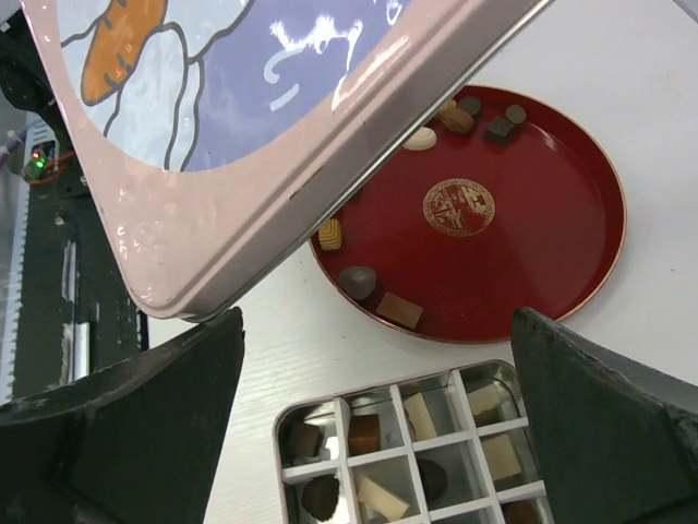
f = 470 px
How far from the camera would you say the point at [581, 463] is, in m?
0.093 meters

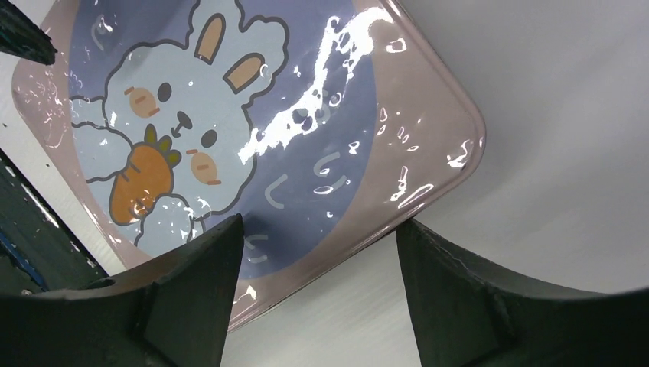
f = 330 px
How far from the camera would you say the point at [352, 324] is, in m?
0.221 meters

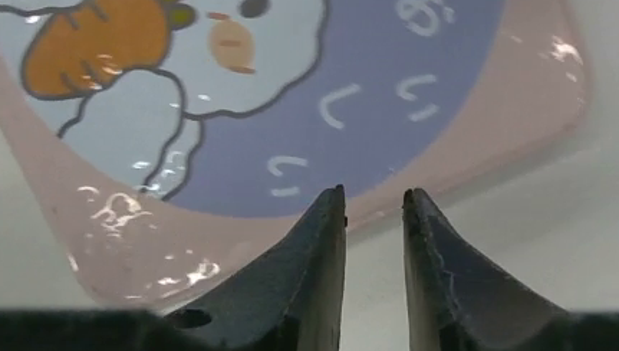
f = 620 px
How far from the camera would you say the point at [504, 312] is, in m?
0.075 meters

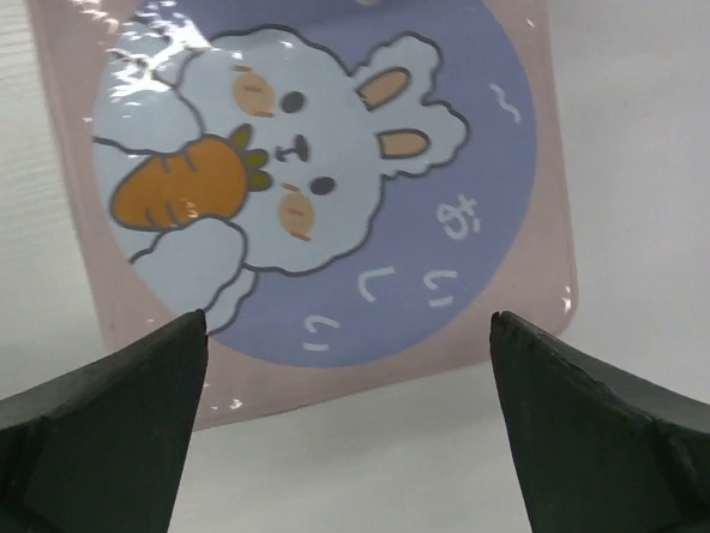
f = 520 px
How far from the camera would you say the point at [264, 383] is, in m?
0.192 meters

